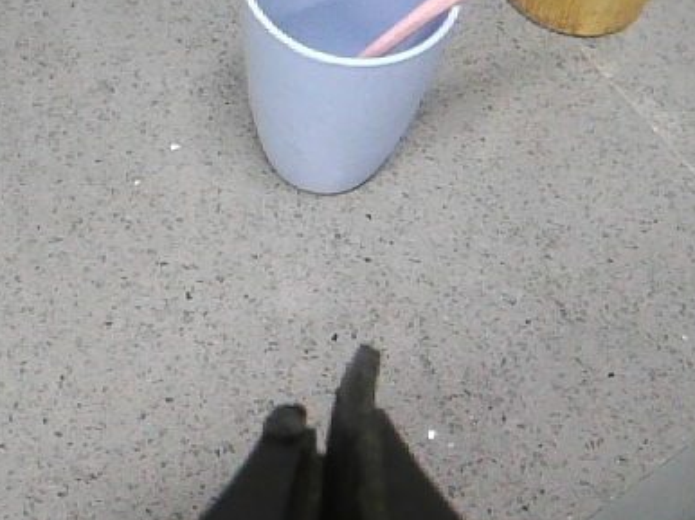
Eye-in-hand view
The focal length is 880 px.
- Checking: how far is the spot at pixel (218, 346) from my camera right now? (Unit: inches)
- It's 13.9 in away.
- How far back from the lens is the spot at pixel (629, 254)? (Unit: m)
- Somewhere near 0.396 m.
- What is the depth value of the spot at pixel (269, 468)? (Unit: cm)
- Approximately 10.0 cm.
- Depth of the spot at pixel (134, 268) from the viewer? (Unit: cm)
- 36.5 cm or so.
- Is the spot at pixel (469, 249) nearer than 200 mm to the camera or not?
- no
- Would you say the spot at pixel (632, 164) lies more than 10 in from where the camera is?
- yes
